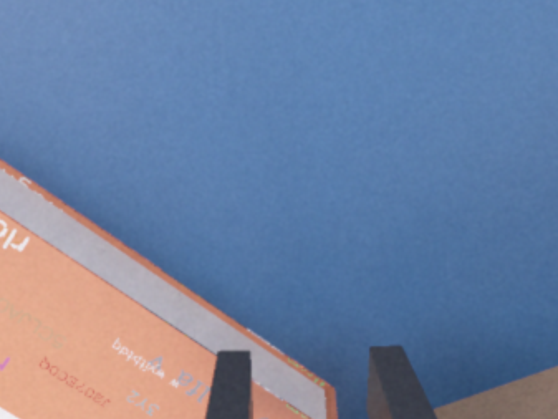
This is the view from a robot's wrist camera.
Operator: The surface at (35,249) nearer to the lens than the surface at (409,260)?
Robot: yes
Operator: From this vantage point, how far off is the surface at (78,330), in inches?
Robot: 6.3
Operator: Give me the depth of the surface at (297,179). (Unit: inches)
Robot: 6.9
